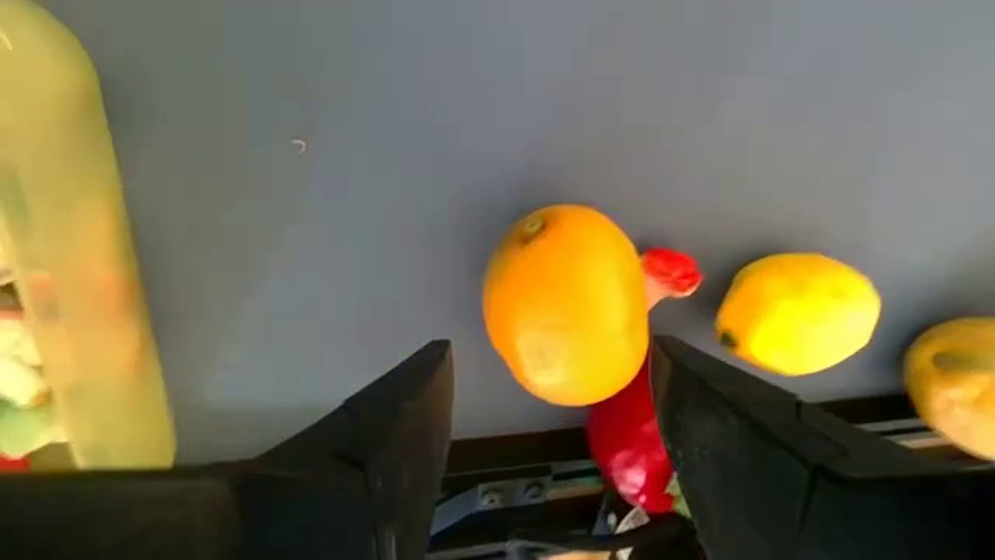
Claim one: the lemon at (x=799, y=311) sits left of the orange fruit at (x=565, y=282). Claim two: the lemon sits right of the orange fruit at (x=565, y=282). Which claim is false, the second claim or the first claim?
the first claim
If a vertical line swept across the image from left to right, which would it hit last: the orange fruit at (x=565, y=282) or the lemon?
the lemon
